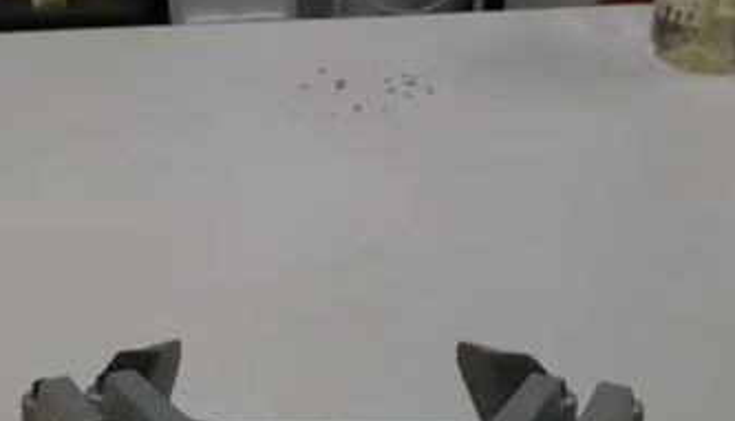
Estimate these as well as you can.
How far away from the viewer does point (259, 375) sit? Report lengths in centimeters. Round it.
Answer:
33 cm.
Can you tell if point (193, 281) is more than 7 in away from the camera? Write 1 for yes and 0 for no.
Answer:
1
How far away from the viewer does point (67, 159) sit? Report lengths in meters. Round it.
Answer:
Close to 0.48 m.
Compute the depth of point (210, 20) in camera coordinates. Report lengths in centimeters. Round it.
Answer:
Estimated at 165 cm.
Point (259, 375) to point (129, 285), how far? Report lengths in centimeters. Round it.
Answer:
Somewhere around 10 cm.
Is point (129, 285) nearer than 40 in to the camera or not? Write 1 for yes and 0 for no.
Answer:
1
